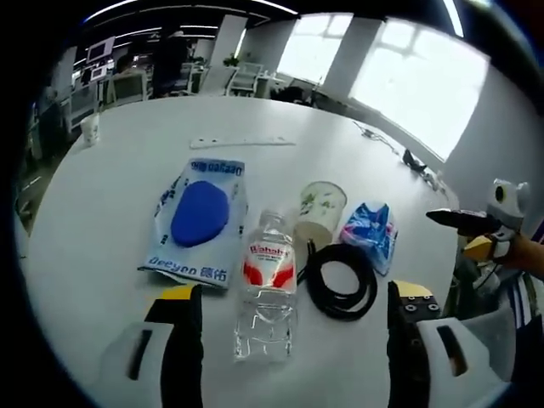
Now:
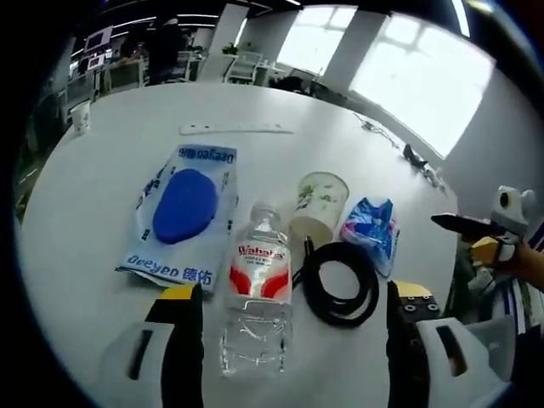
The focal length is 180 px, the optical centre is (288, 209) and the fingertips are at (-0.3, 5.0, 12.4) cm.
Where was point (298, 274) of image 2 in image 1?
[302, 272]
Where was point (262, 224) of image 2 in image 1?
[270, 228]
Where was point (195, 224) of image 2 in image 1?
[210, 229]
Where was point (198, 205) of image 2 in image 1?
[212, 213]
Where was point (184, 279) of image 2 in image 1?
[201, 276]
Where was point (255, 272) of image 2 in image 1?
[265, 267]
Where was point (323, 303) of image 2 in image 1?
[325, 298]
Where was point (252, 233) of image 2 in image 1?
[261, 235]
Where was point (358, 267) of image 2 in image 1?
[357, 266]
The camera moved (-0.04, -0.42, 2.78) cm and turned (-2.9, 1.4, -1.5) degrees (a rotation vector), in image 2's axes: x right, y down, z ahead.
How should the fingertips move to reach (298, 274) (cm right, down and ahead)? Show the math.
Same point in image 1: (302, 272)
Lens distortion: small
With the camera's turn undone = (302, 272) rotated by (2.9, -1.4, 1.5) degrees = (296, 262)
Shift in y = 262 - 274 = -12 px
Pixels from centre = 262 - 209 = 53 px
Depth = (focal length · move down - pixels from centre · move ahead) / shift = (180 · (-0.42) - 53 · 2.78) / (-12) = (-75.6 - 147.34) / (-12) = -222.94 / (-12) = 18.6 cm
Right of the camera ≈ 1.1 cm
Down from the camera ≈ 7.1 cm
From the fingertips = (right, down, depth) - fingertips = (1.1, 7.1, 18.6) - (-0.3, 5.0, 12.4) = (1.4, 2.1, 6.2) cm
Would the fingertips close on that exact spot? no
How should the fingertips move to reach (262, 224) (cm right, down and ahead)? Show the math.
Same point in image 1: (270, 228)
Lens distortion: small
With the camera's turn undone = (270, 228) rotated by (2.9, -1.4, 1.5) degrees = (265, 218)
Shift in y = 218 - 224 = -6 px, too small to triangulate
Depth by eye ≈ 16.5 cm
Right of the camera = (x - centre x) · depth / focal length = (262 - 288) · 16.5 / 180 = -2.4 cm
Down from the camera = (y - centre y) · depth / focal length = (224 - 209) · 16.5 / 180 = 1.4 cm
From the fingertips = (right, down, depth) - fingertips = (-2.4, 1.4, 16.5) - (-0.3, 5.0, 12.4) = (-2.1, -3.6, 4.1) cm
Would the fingertips close on that exact spot? no
